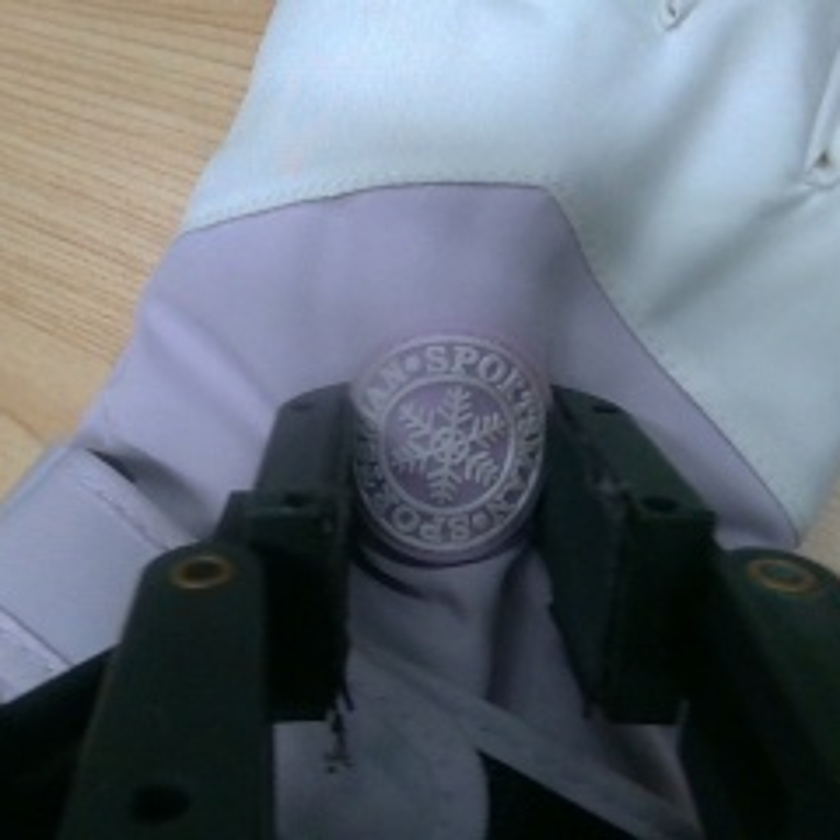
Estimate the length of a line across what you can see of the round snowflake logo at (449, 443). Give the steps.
Real size ≈ 2.7 cm
Edges: (449, 337), (449, 561)
Size in the image = 561 − 337 = 224 px
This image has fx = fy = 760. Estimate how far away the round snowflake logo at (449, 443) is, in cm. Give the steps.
Depth = focal length × real size / size in the image = 760 × 2.7 / 224 = 9.2 cm
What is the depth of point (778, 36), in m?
0.090
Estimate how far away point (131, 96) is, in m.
0.162
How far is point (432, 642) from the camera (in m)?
0.092
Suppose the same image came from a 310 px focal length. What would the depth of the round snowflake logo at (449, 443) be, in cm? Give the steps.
Depth = focal length × real size / size in the image = 310 × 2.7 / 224 = 3.7 cm
